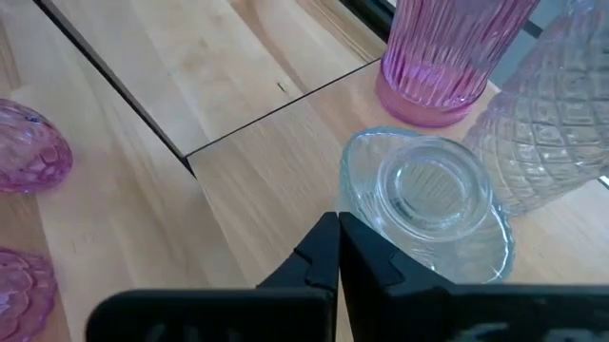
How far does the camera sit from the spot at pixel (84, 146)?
About 254 mm
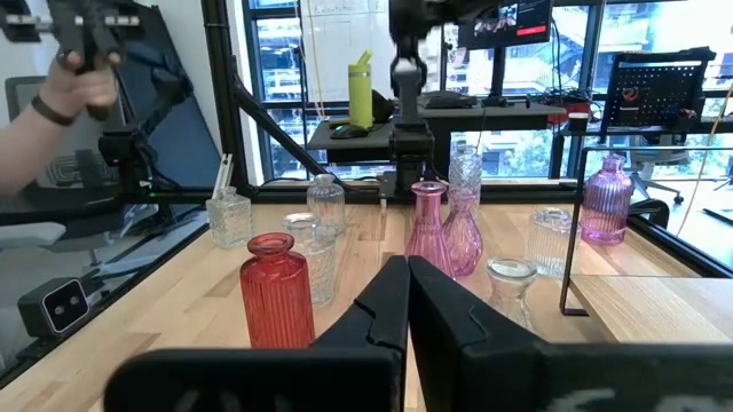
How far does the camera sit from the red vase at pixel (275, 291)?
About 273 mm
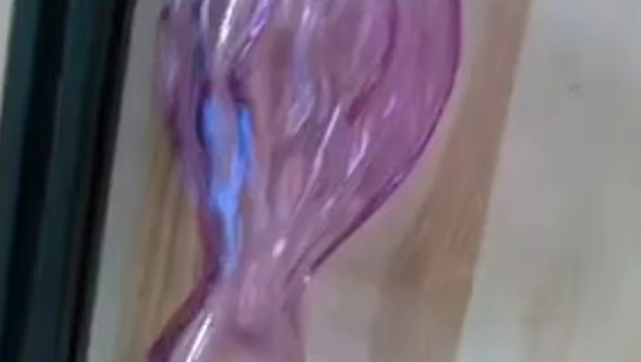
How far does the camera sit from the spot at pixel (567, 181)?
About 181 mm
